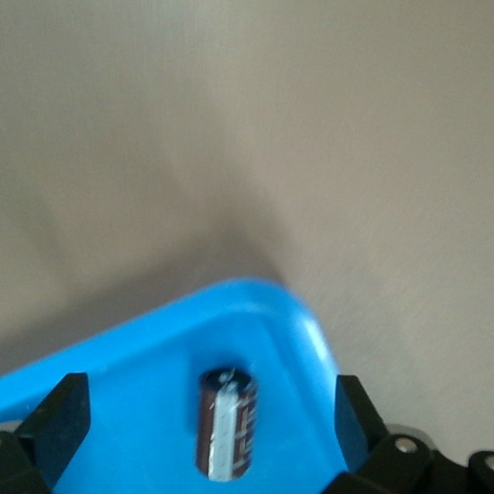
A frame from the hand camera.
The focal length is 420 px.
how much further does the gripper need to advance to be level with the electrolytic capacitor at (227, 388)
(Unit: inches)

1.7

